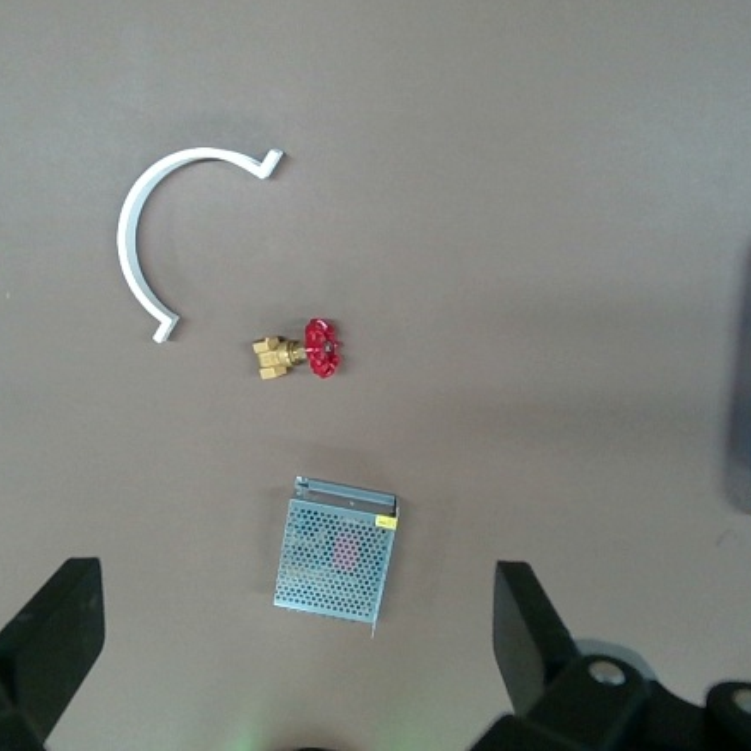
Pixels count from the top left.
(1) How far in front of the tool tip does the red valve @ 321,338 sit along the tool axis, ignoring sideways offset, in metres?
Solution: 0.406 m
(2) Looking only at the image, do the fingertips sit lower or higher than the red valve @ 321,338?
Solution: lower
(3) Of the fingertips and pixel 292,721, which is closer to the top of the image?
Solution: the fingertips
